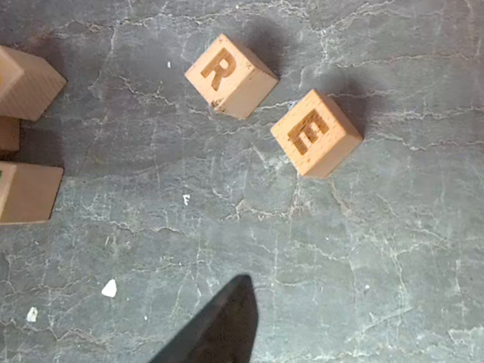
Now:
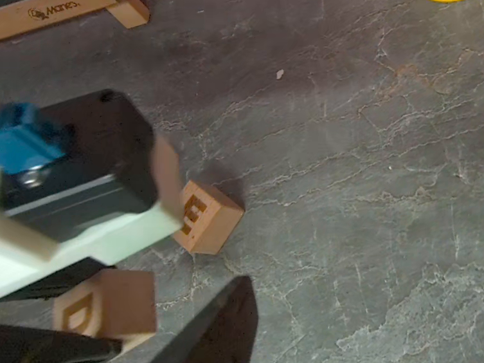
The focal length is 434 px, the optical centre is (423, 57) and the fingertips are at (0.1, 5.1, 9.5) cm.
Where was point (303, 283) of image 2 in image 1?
[419, 248]
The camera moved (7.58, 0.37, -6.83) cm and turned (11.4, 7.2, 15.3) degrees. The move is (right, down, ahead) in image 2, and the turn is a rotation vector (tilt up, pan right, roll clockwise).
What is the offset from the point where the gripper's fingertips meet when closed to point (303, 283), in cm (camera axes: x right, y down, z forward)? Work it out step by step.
Same point in image 1: (419, 248)
Lens distortion: small
With the camera's turn undone = (419, 248) rotated by (-11.4, -7.2, -15.3) degrees = (430, 363)
Disparity in x = 430 - 303 = 127 px
Pixels from centre = 430 - 423 = 7 px
Depth = (focal length * move right - pixels from centre * move ahead) / disparity = (434 * 7.58 - 7 * (-6.83)) / 127 = (3289.72 - (-47.81)) / 127 = 3337.53 / 127 = 26.3 cm
Right of the camera: about -7.3 cm
Down from the camera: about 12.8 cm
Offset = (right, down, depth) - fingertips = (-7.3, 12.8, 26.3) - (0.1, 5.1, 9.5) = (-7.4, 7.7, 16.8) cm
Between the fingers? no
